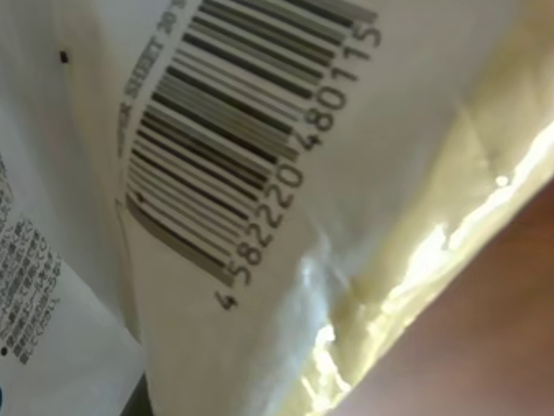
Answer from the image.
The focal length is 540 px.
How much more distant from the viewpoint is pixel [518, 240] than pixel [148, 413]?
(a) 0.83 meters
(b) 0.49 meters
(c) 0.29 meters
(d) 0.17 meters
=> c
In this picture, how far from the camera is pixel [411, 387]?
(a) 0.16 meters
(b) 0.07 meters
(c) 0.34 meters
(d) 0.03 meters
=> c
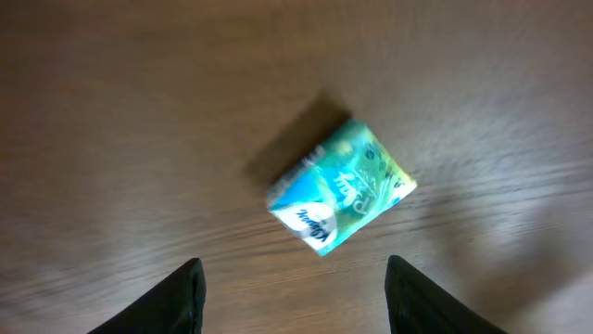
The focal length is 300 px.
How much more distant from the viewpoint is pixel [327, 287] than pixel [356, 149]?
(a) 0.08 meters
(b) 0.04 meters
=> a
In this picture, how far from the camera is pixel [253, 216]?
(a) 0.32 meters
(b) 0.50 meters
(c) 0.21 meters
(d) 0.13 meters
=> c
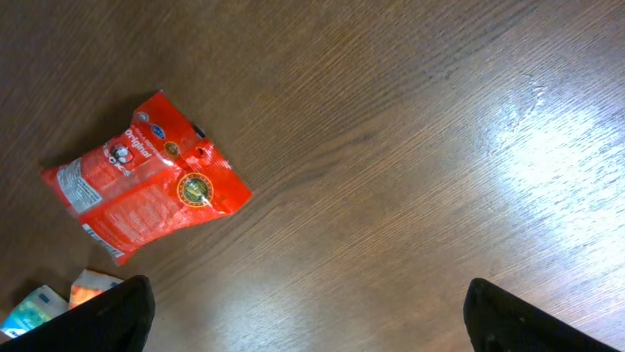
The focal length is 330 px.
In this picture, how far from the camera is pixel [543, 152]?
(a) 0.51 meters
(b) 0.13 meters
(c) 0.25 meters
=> c
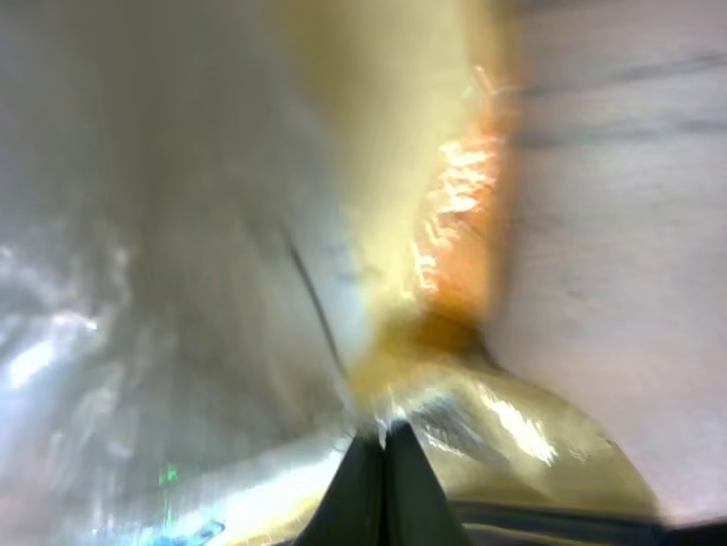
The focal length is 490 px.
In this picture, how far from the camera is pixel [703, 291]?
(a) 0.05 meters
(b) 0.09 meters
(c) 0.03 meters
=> b
